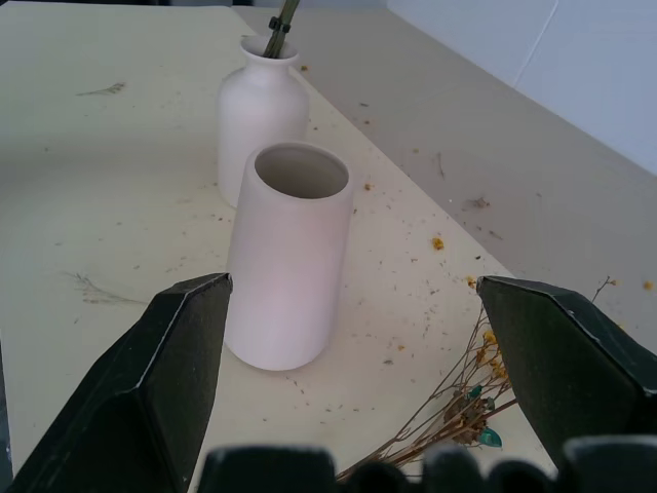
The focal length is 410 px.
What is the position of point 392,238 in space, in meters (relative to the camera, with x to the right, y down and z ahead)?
(0.068, -0.007, 0.404)

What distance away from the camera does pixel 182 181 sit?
0.397m

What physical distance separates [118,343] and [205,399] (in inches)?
0.96

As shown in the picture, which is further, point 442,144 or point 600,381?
point 442,144

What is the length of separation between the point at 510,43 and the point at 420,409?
702mm

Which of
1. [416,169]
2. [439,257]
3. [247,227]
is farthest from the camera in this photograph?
[416,169]

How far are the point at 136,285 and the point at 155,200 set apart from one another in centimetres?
9.8

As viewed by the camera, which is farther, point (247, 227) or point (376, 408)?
point (376, 408)

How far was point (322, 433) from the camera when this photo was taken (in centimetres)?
25.8

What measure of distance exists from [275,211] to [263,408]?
0.454 feet

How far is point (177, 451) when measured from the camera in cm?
6.8

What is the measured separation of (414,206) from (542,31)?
1.539 ft

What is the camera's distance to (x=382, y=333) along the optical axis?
1.053ft

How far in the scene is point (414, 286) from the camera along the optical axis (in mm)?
364

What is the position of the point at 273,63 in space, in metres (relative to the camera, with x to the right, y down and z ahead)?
(-0.037, -0.135, 0.299)

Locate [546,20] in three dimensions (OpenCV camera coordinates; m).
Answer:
(0.365, -0.372, 0.660)

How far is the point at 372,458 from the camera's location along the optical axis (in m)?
0.251

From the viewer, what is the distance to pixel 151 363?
0.062 meters

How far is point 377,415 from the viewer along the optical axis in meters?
0.274

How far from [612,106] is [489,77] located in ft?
0.781

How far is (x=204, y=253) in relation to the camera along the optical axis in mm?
341

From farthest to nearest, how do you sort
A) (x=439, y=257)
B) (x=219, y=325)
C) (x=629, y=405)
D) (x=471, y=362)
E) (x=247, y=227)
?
(x=439, y=257) → (x=471, y=362) → (x=247, y=227) → (x=219, y=325) → (x=629, y=405)
